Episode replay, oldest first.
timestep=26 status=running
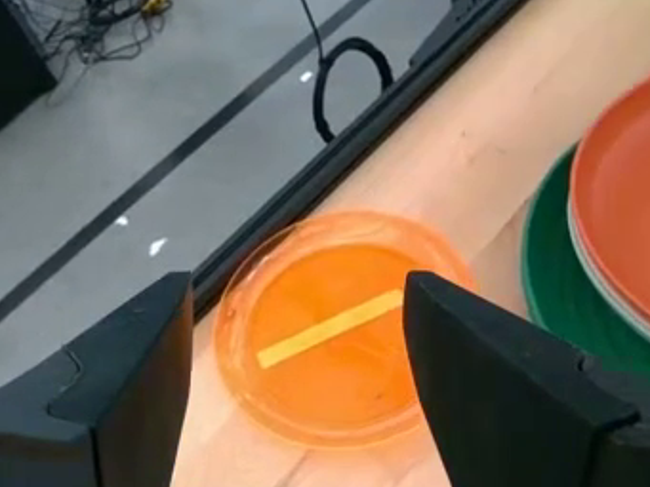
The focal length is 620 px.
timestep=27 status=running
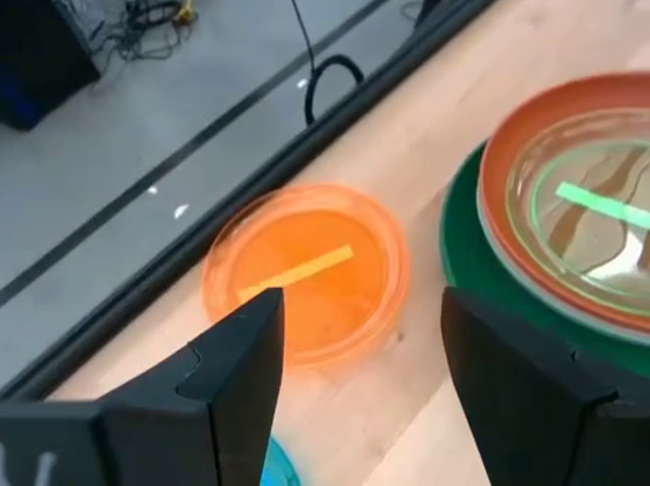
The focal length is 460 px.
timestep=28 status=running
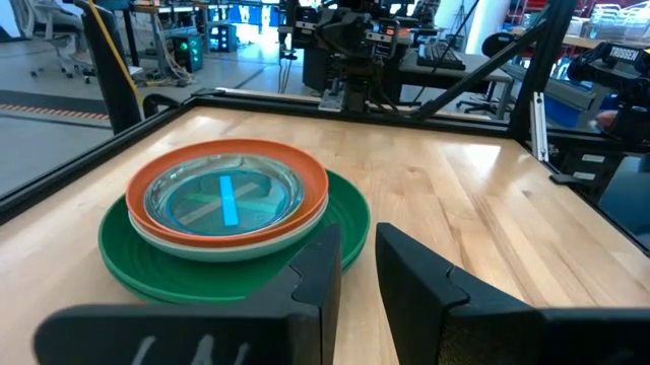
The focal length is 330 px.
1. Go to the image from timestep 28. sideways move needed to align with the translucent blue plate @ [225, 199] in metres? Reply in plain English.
0.118 m to the left, more or less.
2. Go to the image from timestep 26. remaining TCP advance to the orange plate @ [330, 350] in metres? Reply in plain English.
Approximately 0.212 m.
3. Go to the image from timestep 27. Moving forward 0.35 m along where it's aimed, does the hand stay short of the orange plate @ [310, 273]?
no
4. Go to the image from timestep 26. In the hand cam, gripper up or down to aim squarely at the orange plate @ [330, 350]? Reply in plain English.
Looks like down.
